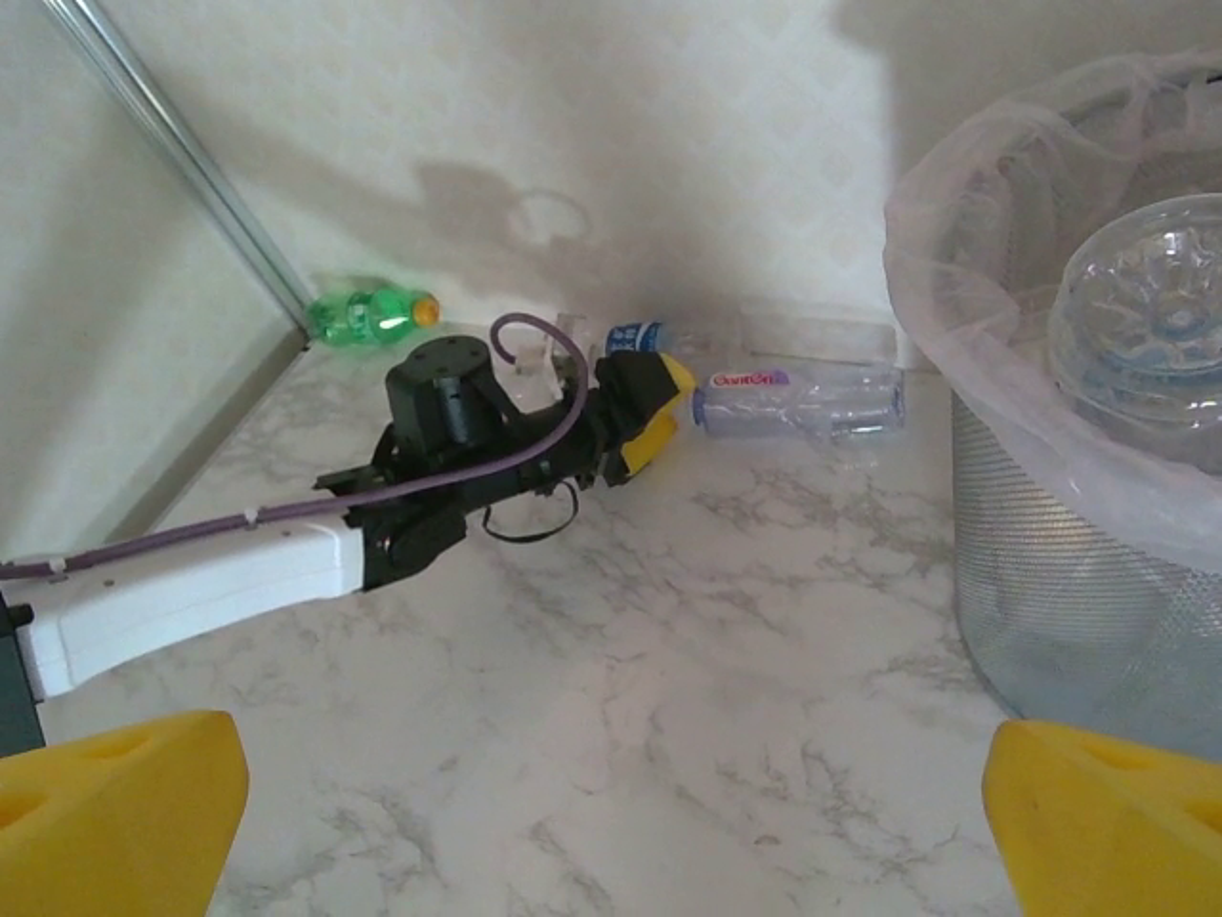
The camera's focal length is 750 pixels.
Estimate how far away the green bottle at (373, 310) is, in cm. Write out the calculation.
True size ≈ 6.1 cm
Endpoints: (372, 289), (375, 345)
Size in the image = √((375 − 372)² + (345 − 289)²) = 56 px
Distance = focal length × true size ÷ size in the image = 750 × 6.1 ÷ 56 = 81.7 cm
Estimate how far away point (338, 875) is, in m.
0.501
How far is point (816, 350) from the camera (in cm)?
66.2
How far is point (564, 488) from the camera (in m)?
0.660
